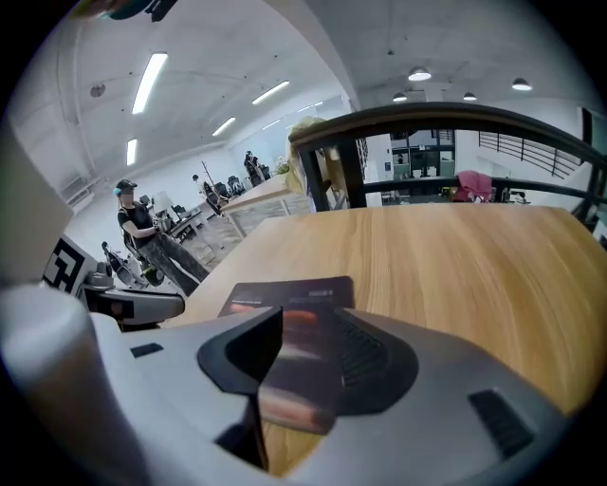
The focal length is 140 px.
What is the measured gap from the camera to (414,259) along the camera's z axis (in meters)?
0.200

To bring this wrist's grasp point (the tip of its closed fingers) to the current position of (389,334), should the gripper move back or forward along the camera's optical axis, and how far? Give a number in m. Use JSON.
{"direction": "back", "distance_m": 0.049}

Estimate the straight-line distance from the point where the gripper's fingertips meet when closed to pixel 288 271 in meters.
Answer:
0.169

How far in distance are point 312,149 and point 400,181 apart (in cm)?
31.0

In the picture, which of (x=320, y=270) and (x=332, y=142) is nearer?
(x=320, y=270)

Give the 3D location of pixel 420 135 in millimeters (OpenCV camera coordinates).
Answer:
(4207, -3891, 3853)

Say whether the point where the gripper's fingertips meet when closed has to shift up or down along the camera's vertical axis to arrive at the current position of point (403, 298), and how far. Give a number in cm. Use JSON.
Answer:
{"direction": "down", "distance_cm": 2.7}

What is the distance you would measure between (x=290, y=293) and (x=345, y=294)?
89mm

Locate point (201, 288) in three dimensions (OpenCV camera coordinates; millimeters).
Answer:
(-280, 130, 306)

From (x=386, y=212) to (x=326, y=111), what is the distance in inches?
191.28

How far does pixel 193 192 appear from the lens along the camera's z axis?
154.08 inches

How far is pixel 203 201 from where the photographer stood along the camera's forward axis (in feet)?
13.951

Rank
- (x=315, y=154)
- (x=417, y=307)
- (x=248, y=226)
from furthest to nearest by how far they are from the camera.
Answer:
(x=248, y=226)
(x=315, y=154)
(x=417, y=307)

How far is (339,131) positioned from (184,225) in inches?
98.06

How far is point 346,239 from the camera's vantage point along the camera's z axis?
298mm

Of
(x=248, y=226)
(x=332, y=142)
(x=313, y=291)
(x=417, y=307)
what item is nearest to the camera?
(x=417, y=307)

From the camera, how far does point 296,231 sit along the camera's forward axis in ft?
1.293

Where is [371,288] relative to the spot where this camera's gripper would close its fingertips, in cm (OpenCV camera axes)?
(9.6, 2.0, 8.4)

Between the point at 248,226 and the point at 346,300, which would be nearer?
the point at 346,300

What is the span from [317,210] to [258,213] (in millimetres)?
3045

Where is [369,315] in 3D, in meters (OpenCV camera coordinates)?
(0.040, 0.052, 0.084)

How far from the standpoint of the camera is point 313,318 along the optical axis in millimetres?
178

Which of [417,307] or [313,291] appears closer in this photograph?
[417,307]

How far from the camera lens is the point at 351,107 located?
10.705 ft

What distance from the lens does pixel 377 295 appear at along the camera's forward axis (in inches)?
6.99

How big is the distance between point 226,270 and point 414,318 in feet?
1.323

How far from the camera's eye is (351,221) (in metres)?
0.349
